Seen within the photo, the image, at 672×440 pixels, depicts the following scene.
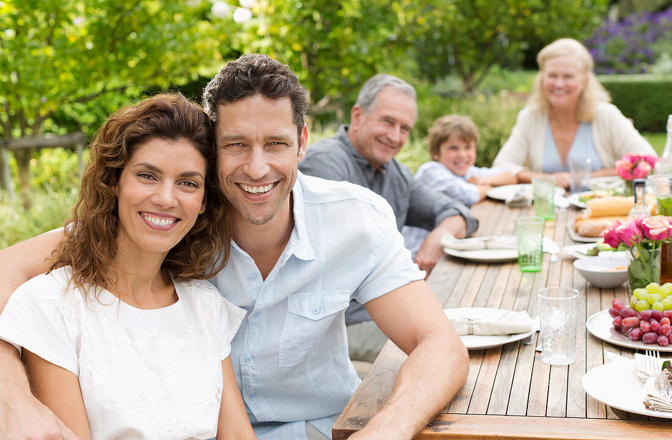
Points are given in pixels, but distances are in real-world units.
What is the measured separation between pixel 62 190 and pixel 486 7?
7.30 m

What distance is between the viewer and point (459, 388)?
179 cm

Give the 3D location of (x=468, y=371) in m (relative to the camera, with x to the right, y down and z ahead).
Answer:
(0.37, 0.43, 1.85)

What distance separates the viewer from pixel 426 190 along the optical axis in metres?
3.80

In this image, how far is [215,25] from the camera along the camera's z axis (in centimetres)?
618

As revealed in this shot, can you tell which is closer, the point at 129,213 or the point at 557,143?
the point at 129,213

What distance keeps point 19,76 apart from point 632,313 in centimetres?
418

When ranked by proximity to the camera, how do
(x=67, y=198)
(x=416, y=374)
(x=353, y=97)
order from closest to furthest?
(x=416, y=374) → (x=67, y=198) → (x=353, y=97)

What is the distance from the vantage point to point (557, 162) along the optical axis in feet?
16.1

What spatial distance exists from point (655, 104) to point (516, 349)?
1178 cm

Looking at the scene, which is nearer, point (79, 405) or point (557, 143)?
point (79, 405)

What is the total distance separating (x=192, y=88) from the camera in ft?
32.0

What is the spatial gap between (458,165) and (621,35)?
12516 millimetres

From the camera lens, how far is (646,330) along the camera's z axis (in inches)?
76.4

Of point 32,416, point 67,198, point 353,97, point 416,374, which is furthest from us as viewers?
point 353,97

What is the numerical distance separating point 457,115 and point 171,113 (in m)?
3.33

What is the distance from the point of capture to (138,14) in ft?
16.8

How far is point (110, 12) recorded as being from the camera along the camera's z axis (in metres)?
4.94

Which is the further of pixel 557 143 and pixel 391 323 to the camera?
pixel 557 143

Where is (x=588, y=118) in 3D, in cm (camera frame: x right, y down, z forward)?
(182, -73, 473)

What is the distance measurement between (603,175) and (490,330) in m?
2.84

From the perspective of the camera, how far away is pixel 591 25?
38.8 ft

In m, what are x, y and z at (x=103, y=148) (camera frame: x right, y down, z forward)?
(-0.63, -0.19, 1.77)
